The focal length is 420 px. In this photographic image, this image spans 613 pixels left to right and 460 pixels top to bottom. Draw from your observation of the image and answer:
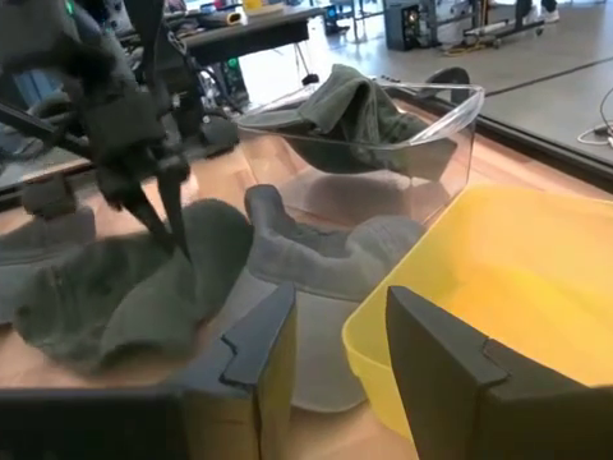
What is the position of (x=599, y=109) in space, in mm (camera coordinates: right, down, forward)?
(1779, -732, 2496)

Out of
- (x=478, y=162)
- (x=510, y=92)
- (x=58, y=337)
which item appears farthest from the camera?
(x=510, y=92)

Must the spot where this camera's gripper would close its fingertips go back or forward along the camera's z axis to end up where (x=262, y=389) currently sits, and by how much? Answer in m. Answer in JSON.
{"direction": "back", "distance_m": 0.049}

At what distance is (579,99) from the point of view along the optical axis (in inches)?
105.37

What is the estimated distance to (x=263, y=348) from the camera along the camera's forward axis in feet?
0.227

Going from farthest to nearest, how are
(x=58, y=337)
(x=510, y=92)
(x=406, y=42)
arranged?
(x=406, y=42), (x=510, y=92), (x=58, y=337)

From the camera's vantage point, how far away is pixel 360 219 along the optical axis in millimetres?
422

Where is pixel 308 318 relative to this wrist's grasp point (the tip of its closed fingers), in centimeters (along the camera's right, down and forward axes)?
(-0.9, 3.8, 15.8)

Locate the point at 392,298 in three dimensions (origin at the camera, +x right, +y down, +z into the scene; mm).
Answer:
(21, 17, 101)

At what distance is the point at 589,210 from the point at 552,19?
17.122ft

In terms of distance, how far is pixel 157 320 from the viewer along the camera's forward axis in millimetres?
313

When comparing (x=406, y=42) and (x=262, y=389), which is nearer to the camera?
(x=262, y=389)

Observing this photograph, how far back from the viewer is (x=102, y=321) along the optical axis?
13.54 inches

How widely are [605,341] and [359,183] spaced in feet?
0.739

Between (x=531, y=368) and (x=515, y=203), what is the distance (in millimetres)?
277

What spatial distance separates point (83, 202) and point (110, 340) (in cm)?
39.6

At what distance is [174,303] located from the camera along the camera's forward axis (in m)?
0.327

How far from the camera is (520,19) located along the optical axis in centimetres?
419.8

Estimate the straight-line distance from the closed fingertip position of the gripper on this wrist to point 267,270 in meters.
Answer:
0.195

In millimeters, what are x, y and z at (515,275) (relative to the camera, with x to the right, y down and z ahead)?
(163, 35, 322)

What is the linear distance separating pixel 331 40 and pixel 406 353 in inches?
202.27

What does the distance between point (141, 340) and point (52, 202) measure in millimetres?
143

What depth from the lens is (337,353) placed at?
257 mm

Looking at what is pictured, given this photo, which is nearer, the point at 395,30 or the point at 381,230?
the point at 381,230

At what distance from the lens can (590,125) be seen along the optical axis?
2.349m

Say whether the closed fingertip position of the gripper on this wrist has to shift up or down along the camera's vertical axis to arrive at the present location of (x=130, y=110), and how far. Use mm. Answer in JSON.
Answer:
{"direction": "up", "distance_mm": 114}

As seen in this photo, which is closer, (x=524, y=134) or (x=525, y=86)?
(x=524, y=134)
